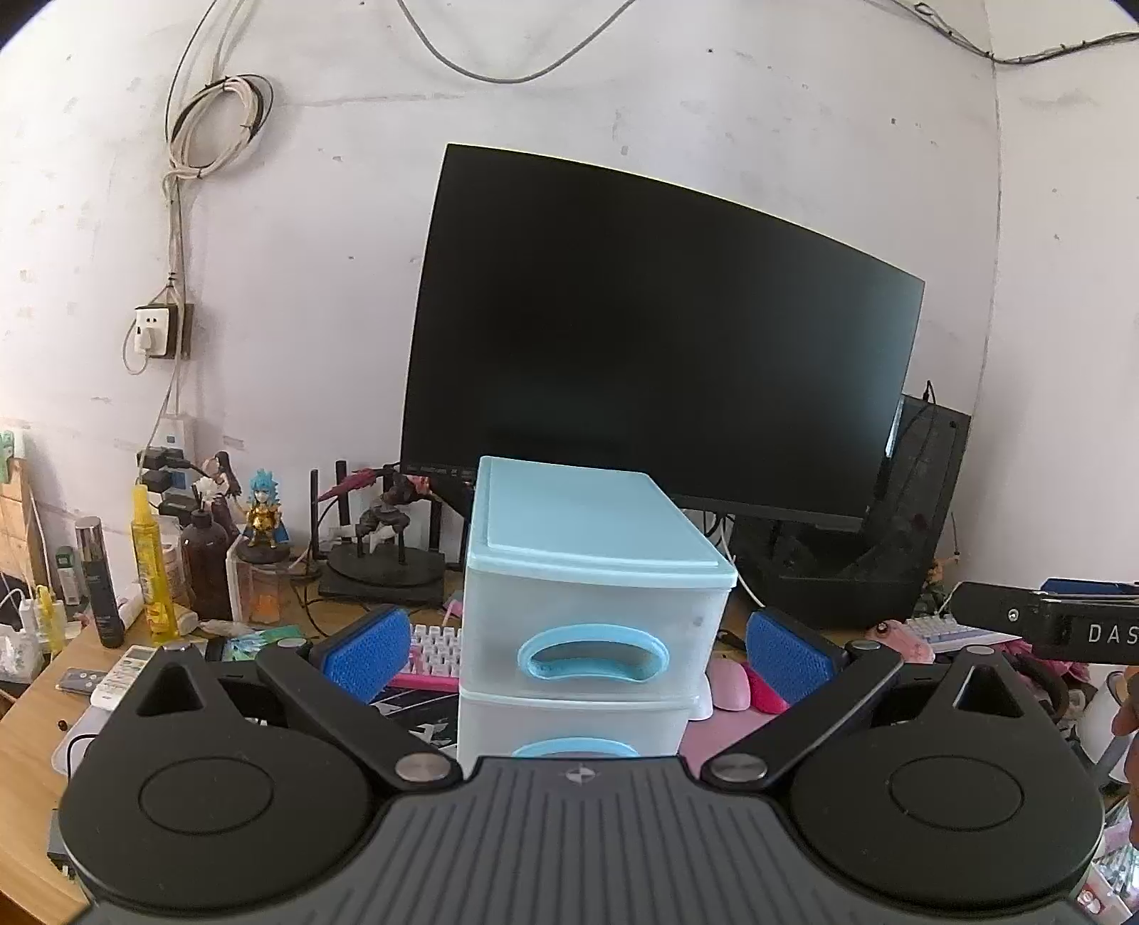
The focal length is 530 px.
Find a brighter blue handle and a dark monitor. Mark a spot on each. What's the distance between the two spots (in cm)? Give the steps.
Brighter blue handle: at (583, 650), depth ≈ 31.3 cm
Dark monitor: at (611, 319), depth ≈ 51.5 cm
Offset across the image ≈ 26.9 cm
Depth offset = 51.5 - 31.3 = 20.2 cm
Straight-line distance = √(offset across the image² + depth offset²) = √(26.9² + 20.2²) = 33.6 cm
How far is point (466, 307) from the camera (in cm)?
49.0
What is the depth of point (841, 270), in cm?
52.5
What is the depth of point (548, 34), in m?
0.637
